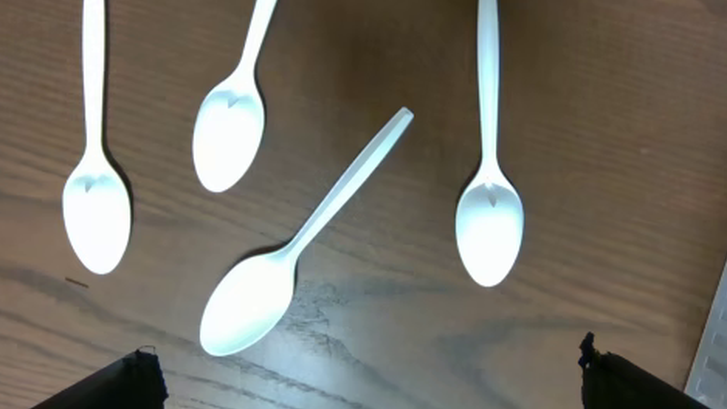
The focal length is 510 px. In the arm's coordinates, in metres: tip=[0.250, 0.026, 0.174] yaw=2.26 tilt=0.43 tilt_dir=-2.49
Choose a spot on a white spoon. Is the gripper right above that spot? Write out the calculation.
White spoon: pixel (490, 206)
Where the gripper would land: (358, 253)
Gap right in the picture ≈ 0.073 m
Gap up in the picture ≈ 0.027 m
Picture right, in the arm's axes = (cos(yaw), sin(yaw)) = (cos(2.26), sin(2.26)) = (-0.636, 0.772)
Picture up, in the arm's axes = (-sin(yaw), cos(yaw)) = (-0.772, -0.636)
Move = gap right · picture right + gap up · picture up = 0.073 · (-0.636, 0.772) + 0.027 · (-0.772, -0.636) = (-0.067, 0.039) m
Goal = tip + move = (0.250, 0.026) + (-0.067, 0.039) = (0.183, 0.065) m
Length of the move = √((-0.067)² + 0.039²) = 0.078 m
Lined up (within 0.02 m)? 0.078 ≥ 0.02, so no
